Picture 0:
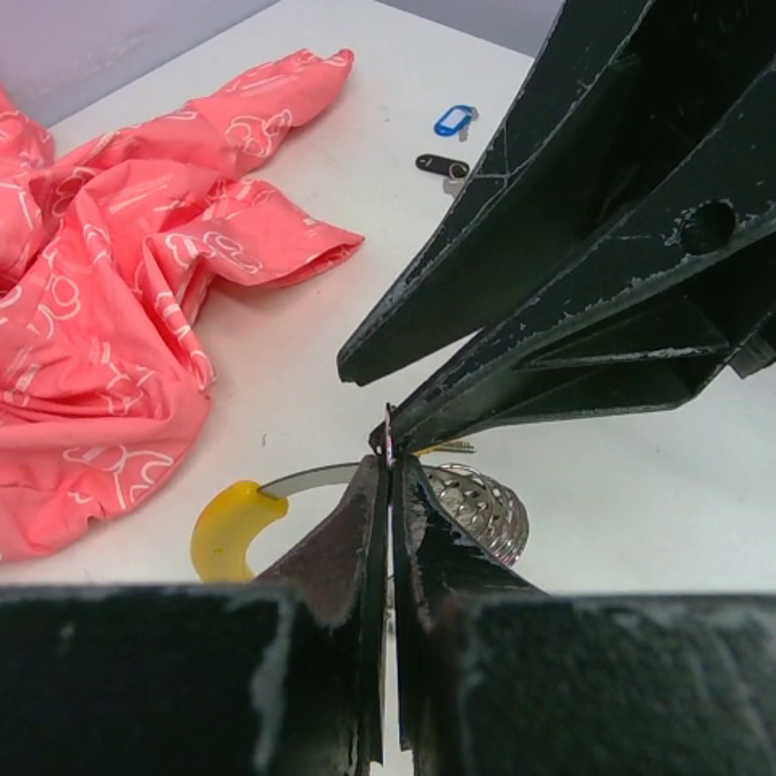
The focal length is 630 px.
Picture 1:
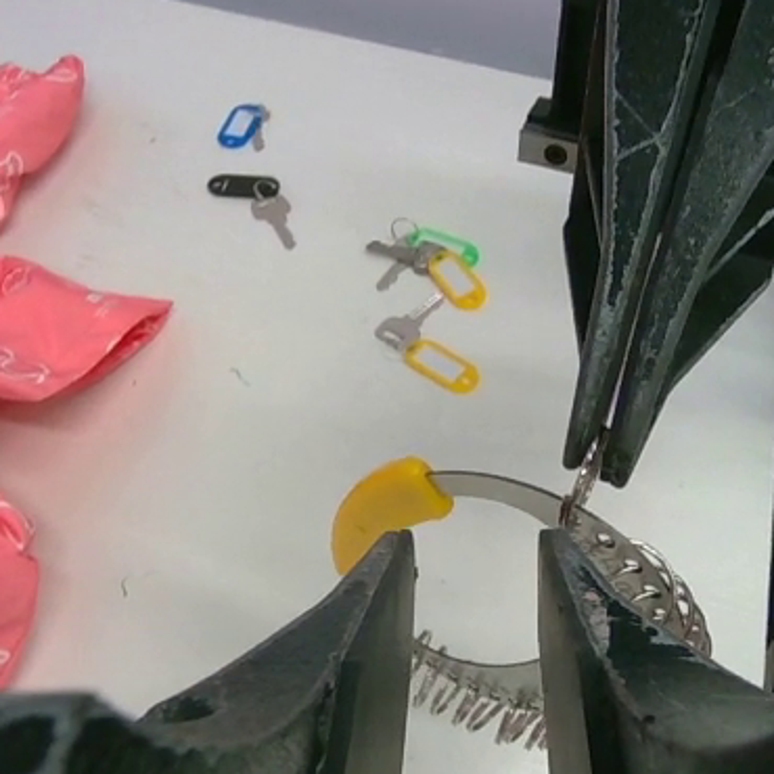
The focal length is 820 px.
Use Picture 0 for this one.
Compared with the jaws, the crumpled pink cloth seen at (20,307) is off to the left.
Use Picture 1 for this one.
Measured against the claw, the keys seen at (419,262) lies left.
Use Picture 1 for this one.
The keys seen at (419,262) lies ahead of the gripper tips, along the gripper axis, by 34.3 centimetres.
